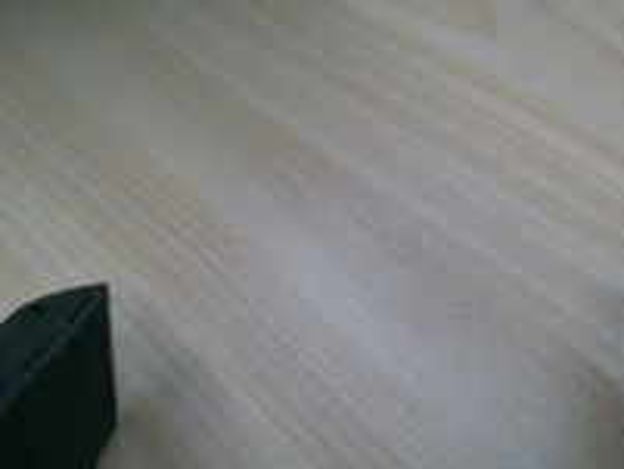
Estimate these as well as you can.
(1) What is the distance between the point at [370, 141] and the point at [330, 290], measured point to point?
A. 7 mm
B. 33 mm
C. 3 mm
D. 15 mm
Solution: B. 33 mm
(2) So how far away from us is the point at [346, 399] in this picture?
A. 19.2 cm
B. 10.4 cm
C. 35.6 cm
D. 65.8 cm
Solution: B. 10.4 cm
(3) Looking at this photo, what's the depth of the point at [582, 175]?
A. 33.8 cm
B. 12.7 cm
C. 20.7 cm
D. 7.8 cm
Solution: B. 12.7 cm
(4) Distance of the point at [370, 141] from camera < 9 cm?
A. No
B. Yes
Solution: A. No
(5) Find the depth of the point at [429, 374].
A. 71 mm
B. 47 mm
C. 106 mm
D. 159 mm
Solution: C. 106 mm
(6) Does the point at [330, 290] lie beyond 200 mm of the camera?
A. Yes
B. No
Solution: B. No
